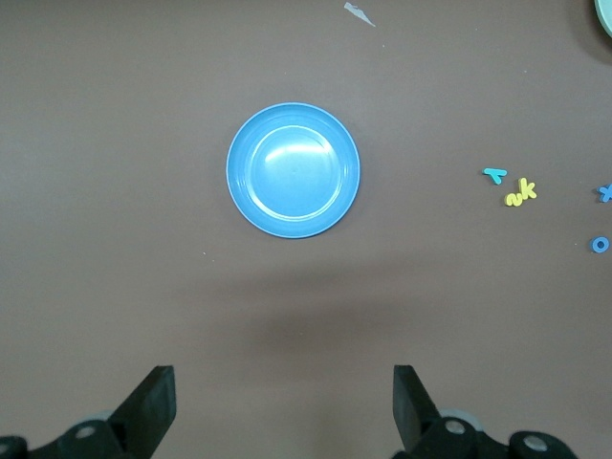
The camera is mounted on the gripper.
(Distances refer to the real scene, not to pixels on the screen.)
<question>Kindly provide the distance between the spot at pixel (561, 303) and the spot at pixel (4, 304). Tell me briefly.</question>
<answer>approx 90.4 cm</answer>
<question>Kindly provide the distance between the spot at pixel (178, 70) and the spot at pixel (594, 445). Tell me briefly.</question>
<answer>approx 90.2 cm</answer>
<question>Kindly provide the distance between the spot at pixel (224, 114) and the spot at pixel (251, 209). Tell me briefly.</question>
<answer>approx 15.1 cm</answer>
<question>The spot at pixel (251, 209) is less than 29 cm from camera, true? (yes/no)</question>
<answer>no</answer>
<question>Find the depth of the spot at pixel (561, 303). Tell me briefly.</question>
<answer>58.9 cm.</answer>
